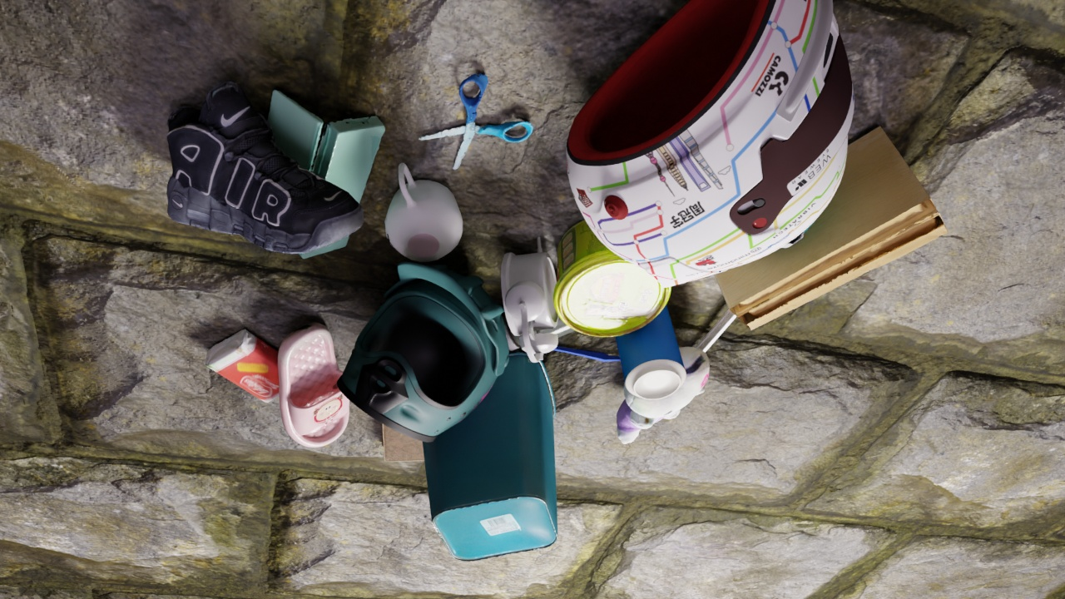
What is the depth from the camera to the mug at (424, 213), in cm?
88.2
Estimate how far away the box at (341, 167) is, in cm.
86.3
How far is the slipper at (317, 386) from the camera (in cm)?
108.2
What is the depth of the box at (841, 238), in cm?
91.8
